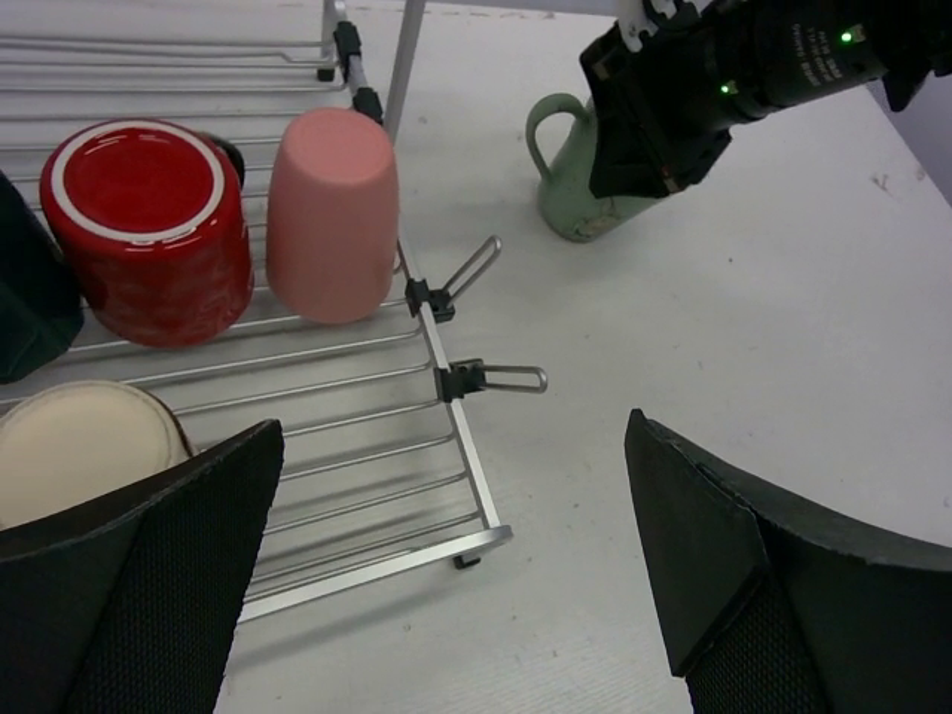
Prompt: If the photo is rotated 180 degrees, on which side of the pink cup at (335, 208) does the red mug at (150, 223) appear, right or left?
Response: Right

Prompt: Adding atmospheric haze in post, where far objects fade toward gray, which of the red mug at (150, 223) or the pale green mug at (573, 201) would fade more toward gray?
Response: The pale green mug

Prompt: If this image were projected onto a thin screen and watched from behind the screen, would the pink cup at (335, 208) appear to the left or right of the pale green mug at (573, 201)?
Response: Right

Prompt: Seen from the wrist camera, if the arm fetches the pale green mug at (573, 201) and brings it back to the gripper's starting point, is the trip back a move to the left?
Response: Yes

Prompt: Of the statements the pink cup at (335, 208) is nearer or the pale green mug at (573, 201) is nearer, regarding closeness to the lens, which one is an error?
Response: The pale green mug is nearer

